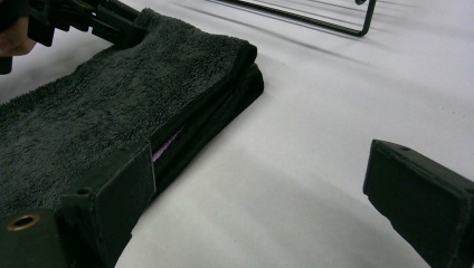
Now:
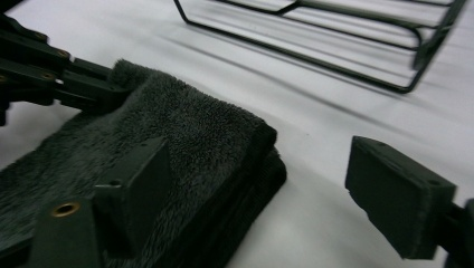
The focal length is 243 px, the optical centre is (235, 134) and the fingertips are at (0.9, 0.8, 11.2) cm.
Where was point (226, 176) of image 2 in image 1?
[217, 80]
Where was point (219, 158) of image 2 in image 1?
[213, 69]
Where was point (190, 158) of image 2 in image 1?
[192, 68]
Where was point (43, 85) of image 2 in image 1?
[81, 10]
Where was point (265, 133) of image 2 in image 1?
[248, 47]
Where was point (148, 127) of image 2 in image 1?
[161, 53]
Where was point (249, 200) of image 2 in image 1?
[234, 98]
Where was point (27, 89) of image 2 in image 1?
[70, 12]
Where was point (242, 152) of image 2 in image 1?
[230, 65]
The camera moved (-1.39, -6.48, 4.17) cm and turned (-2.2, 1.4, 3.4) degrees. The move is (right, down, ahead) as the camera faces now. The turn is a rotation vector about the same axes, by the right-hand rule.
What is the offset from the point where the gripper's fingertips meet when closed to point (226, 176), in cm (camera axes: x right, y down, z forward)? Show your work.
In image 1: (217, 80)
Lens distortion: small
Corrected for the turn = (217, 80) rotated by (2.2, -1.4, -3.4) degrees = (207, 71)
Parallax in y = 71 − 176 = -105 px
Pixels from centre = 71 − 134 = -63 px
Depth = (focal length × move down − pixels from centre × move ahead) / parallax = (243 × (-6.48) − (-63) × 4.17) / (-105) = (-1574.64 − (-262.71)) / (-105) = -1311.93 / (-105) = 12.5 cm
Right of the camera = (x − centre x) × depth / focal length = (226 − 235) × 12.5 / 243 = -0.5 cm
Down from the camera = (y − centre y) × depth / focal length = (176 − 134) × 12.5 / 243 = 2.2 cm
From the fingertips = (right, down, depth) − fingertips = (-0.5, 2.2, 12.5) − (0.9, 0.8, 11.2) = (-1.4, 1.4, 1.3) cm
If I closed now, would that point be between the fingertips? maybe
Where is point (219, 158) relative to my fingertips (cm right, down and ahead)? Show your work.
In image 1: (213, 69)
Lens distortion: small
Corrected for the turn = (213, 69) rotated by (2.2, -1.4, -3.4) degrees = (203, 60)
Parallax in y = 60 − 158 = -98 px
Pixels from centre = 60 − 134 = -74 px
Depth = (focal length × move down − pixels from centre × move ahead) / parallax = (243 × (-6.48) − (-74) × 4.17) / (-98) = (-1574.64 − (-308.58)) / (-98) = -1266.06 / (-98) = 12.9 cm
Right of the camera = (x − centre x) × depth / focal length = (219 − 235) × 12.9 / 243 = -0.8 cm
Down from the camera = (y − centre y) × depth / focal length = (158 − 134) × 12.9 / 243 = 1.3 cm
From the fingertips = (right, down, depth) − fingertips = (-0.8, 1.3, 12.9) − (0.9, 0.8, 11.2) = (-1.7, 0.5, 1.7) cm
If I closed now, would that point be between the fingertips? maybe
